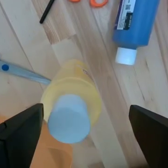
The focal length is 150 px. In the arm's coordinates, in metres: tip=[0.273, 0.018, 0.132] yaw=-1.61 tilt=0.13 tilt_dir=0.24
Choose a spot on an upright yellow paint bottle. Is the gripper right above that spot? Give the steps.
Upright yellow paint bottle: pixel (70, 105)
Going straight down, the gripper lands at: (88, 110)
Offset right in the image ≈ -0.012 m
Offset up in the image ≈ 0.008 m
Image right, in the arm's axes = (cos(yaw), sin(yaw)) = (cos(-1.61), sin(-1.61)) = (-0.039, -0.999)
Image up, in the arm's axes = (-sin(yaw), cos(yaw)) = (0.999, -0.039)
Move = offset right × image right + offset up × image up = -0.012 × (-0.039, -0.999) + 0.008 × (0.999, -0.039) = (0.008, 0.012) m
Target = tip + move = (0.273, 0.018) + (0.008, 0.012) = (0.281, 0.030) m
Distance to move = √(0.008² + 0.012²) = 0.014 m
Lined up (within 0.02 m)? 0.014 < 0.02, so yes
